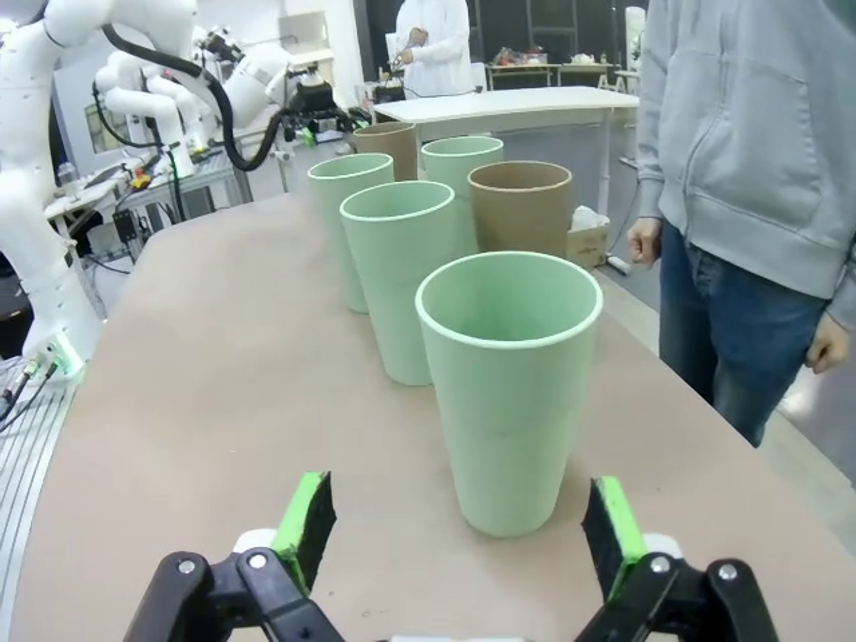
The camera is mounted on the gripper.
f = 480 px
**Work out how far the tan cup located at (522, 199) is from the camera's viewpoint.**
34.8 cm

**i need the depth for the mint green cup located at (510, 317)**
27.0 cm

**The mint green cup located at (510, 317): how wide?**
7.4 cm

